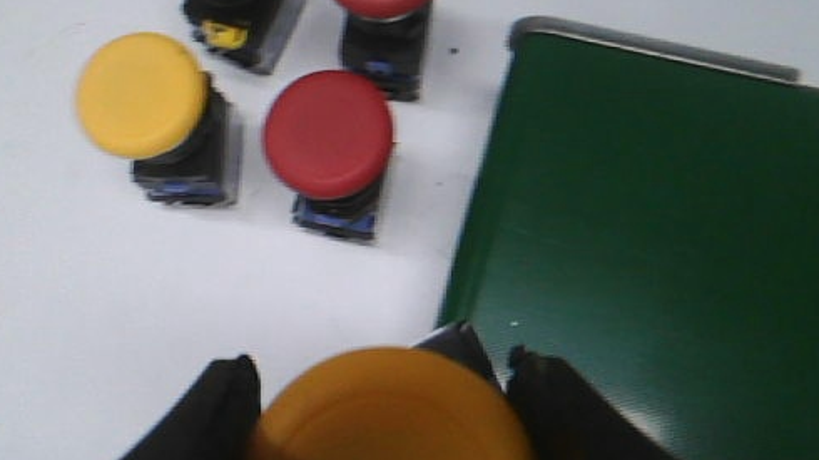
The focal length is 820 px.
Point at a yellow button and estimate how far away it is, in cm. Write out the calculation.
Location: (142, 86)
Opposite edges: (77, 96), (206, 96)
Size in pixels = 206 - 77 = 129 px
True size: about 3.7 cm
Depth = focal length * true size / size in pixels = 820 * 3.7 / 129 = 23.5 cm
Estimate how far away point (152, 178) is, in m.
0.28
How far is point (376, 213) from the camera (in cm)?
28.3
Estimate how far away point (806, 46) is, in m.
0.31
